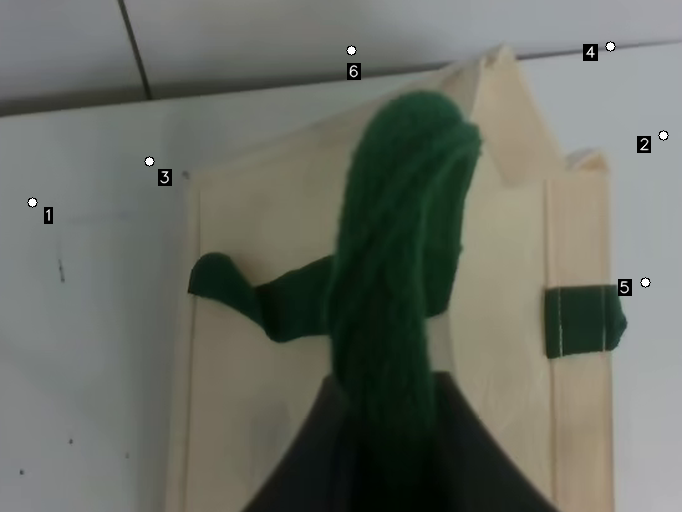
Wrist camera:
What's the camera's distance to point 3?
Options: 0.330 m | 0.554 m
0.554 m
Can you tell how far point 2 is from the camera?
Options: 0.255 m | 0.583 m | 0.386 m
0.583 m
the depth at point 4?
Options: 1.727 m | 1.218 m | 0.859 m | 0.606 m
0.606 m
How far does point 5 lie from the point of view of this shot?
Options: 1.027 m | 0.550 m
0.550 m
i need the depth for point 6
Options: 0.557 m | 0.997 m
0.557 m
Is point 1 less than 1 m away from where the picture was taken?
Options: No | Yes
Yes
